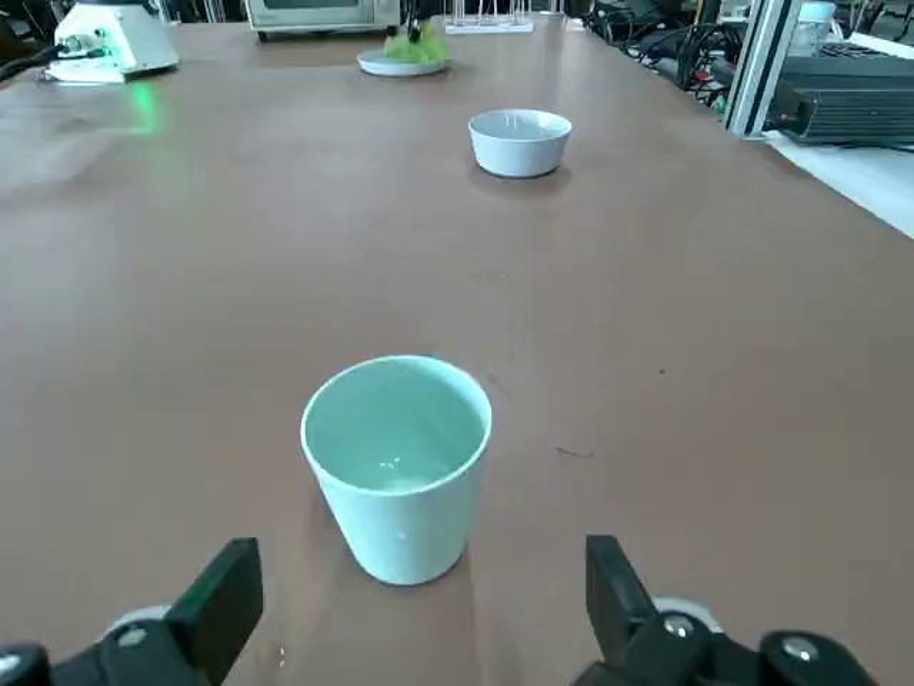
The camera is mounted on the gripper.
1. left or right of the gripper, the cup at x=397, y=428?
Left
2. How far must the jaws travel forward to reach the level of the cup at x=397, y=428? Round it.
5 inches
